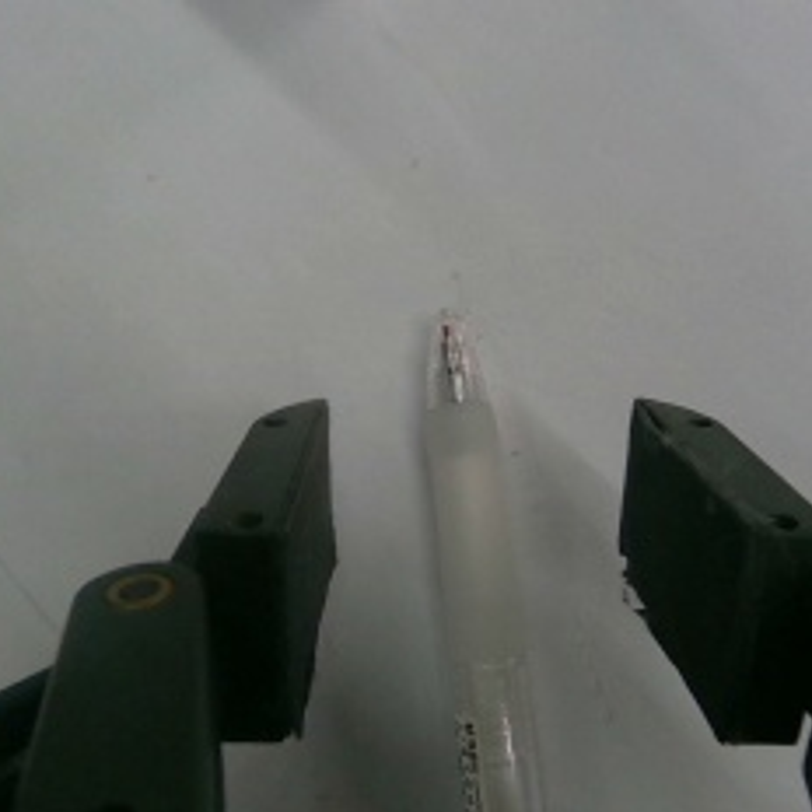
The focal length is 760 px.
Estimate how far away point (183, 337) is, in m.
0.129
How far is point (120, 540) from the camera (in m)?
0.124
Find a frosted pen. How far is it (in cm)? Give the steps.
Position in the image: (481, 642)
Edges: (437, 580), (514, 571)
Size in pixels = sqrt((514 - 437)**2 + (580 - 571)**2) = 78 px
Physical size ~ 1.2 cm
Distance = focal length * physical size / size in pixels = 760 * 1.2 / 78 = 11.7 cm
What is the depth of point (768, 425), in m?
0.130
